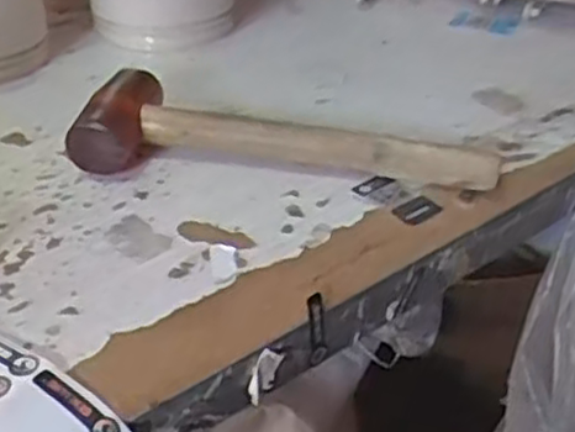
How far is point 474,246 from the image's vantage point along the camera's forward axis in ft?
1.975

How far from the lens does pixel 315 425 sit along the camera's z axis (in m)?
0.999

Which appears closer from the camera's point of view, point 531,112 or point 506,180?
point 506,180

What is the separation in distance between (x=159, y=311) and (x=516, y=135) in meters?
0.327

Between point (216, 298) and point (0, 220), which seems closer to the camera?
point (216, 298)

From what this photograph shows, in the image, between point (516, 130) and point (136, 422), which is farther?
point (516, 130)

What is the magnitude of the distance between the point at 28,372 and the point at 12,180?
21.6 cm

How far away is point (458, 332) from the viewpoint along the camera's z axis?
1.177 m

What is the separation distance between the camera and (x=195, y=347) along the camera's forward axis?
46.9 cm

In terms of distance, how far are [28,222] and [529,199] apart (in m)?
0.347

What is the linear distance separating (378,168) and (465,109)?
0.428 feet

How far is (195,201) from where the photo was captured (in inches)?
22.76

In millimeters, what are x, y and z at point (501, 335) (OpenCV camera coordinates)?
(298, 167, 1215)

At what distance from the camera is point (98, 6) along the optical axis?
2.753ft

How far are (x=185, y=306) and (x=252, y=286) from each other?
0.043 meters

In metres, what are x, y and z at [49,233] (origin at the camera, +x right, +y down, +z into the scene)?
(-0.155, 0.011, 0.553)

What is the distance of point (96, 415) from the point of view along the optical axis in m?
0.422

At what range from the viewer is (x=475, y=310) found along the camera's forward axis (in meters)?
1.143

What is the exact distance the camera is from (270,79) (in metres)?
0.870

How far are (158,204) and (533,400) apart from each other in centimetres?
30.6

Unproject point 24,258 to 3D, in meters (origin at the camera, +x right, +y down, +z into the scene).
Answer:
(-0.165, 0.027, 0.531)

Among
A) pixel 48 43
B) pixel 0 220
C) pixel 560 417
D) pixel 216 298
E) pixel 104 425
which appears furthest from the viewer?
pixel 48 43

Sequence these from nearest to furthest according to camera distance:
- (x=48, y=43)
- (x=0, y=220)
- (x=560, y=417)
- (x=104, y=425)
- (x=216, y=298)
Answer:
(x=104, y=425) < (x=216, y=298) < (x=0, y=220) < (x=560, y=417) < (x=48, y=43)
